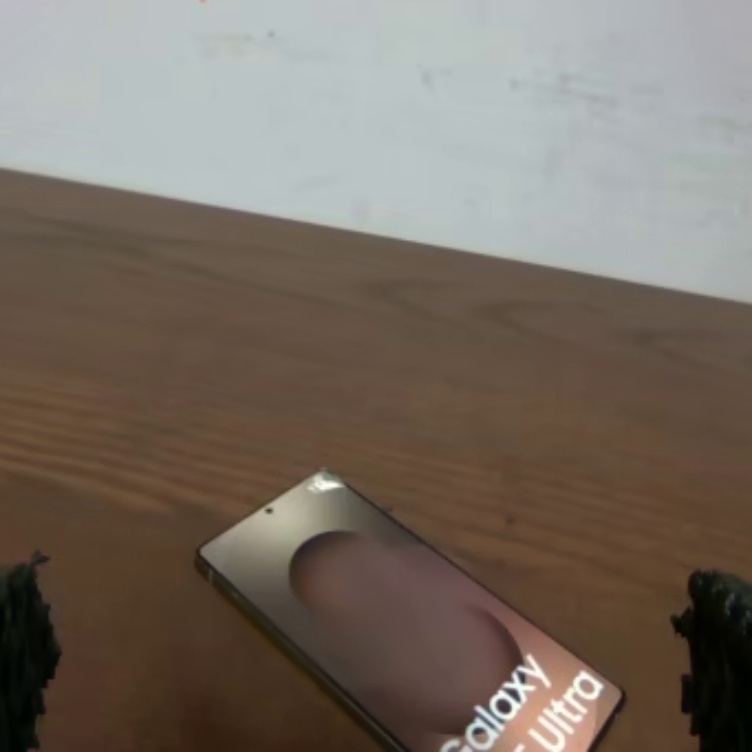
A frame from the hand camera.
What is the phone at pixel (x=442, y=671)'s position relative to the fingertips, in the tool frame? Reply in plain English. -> 2.2 centimetres to the right, 15.8 centimetres down and 12.4 centimetres forward in the gripper frame.
